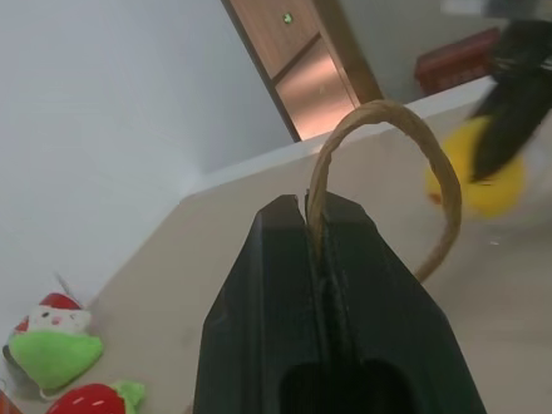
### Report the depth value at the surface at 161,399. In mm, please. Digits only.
429

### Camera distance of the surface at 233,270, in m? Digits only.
0.073

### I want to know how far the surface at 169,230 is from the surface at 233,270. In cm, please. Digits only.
74.8

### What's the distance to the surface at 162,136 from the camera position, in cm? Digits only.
87.5

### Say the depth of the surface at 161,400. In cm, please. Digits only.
42.7

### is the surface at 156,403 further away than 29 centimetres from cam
Yep

